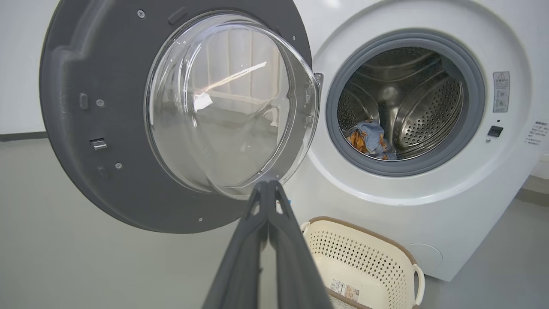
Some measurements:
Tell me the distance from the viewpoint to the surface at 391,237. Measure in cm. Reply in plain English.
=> The distance between the lens and the surface at 391,237 is 56.9 cm.
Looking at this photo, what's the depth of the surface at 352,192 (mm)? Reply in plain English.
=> The distance between the lens and the surface at 352,192 is 574 mm.
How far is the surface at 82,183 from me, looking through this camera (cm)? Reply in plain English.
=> Seen from the camera, the surface at 82,183 lies at a depth of 21.6 cm.
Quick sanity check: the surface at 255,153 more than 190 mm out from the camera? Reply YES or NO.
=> YES.
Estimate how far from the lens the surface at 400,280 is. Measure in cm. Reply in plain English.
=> Looking through the camera, the surface at 400,280 is about 50.5 cm away.
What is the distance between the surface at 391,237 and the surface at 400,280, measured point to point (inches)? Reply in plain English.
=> The Euclidean distance from the surface at 391,237 to the surface at 400,280 measures 4.1 in.
